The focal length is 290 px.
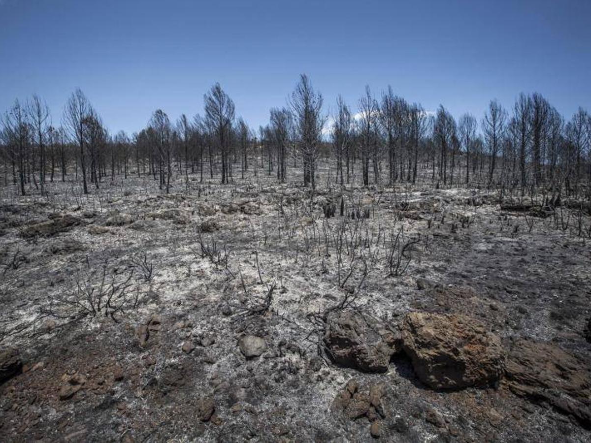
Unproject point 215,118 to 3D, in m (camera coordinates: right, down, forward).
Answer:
(-7.19, -9.20, 25.39)

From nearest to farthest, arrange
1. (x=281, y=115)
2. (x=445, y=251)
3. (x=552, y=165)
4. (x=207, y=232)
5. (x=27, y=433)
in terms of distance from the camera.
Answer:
(x=27, y=433)
(x=445, y=251)
(x=207, y=232)
(x=552, y=165)
(x=281, y=115)

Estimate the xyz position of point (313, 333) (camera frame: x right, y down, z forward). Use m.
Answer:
(0.23, 1.45, 3.72)

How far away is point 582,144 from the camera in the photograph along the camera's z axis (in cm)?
2584

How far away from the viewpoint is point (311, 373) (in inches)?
124

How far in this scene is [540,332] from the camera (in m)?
3.76

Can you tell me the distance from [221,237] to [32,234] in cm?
576

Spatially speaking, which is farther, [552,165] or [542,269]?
[552,165]

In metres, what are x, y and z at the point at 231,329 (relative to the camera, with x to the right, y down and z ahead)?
(-0.86, 1.45, 3.83)

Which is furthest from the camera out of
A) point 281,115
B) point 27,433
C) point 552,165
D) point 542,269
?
point 281,115

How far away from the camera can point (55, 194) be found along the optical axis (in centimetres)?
1917

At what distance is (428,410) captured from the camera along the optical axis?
2.72m

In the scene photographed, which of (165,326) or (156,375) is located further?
(165,326)

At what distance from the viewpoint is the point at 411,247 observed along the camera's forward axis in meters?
6.90

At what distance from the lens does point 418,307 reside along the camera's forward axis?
14.1ft

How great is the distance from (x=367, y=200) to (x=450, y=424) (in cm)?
1199

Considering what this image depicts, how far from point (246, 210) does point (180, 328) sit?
8.07 m

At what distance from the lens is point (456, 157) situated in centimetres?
5937

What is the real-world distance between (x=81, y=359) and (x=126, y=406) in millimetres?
1078

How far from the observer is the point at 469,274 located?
546cm

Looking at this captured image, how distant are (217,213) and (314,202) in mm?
4532

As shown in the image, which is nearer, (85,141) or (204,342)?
(204,342)

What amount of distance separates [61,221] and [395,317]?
1067cm
